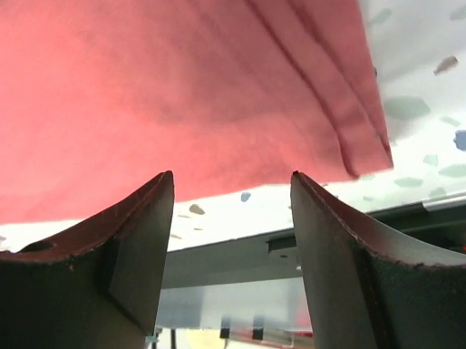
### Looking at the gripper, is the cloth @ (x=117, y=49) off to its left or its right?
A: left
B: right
A

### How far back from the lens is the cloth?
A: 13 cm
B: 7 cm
A

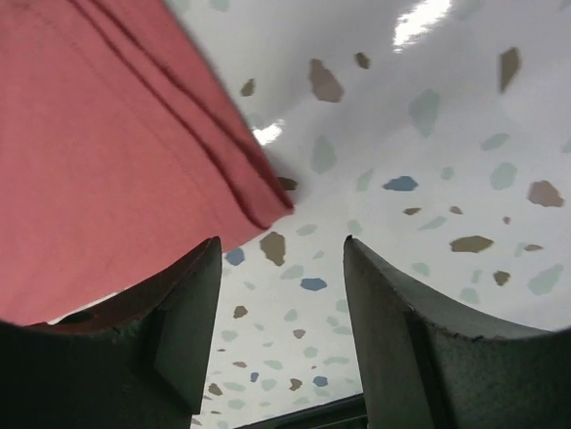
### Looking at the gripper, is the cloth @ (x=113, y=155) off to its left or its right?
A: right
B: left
B

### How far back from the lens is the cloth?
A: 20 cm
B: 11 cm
A

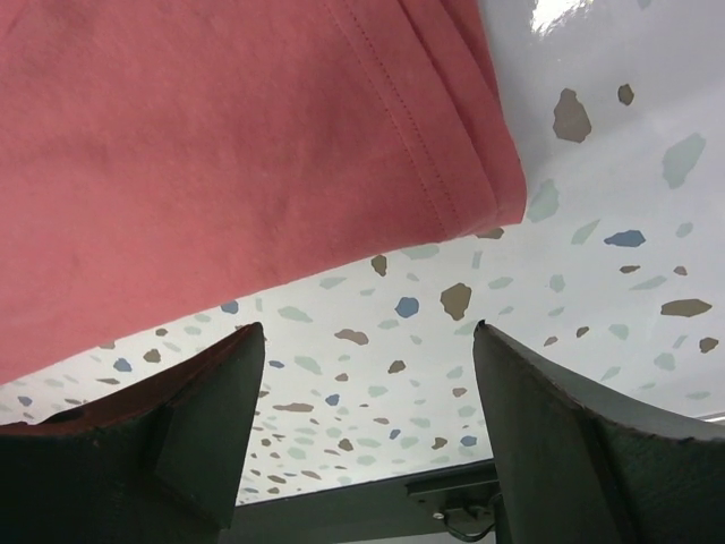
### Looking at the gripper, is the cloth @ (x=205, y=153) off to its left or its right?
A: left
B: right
A

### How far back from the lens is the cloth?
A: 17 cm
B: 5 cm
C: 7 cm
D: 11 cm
A

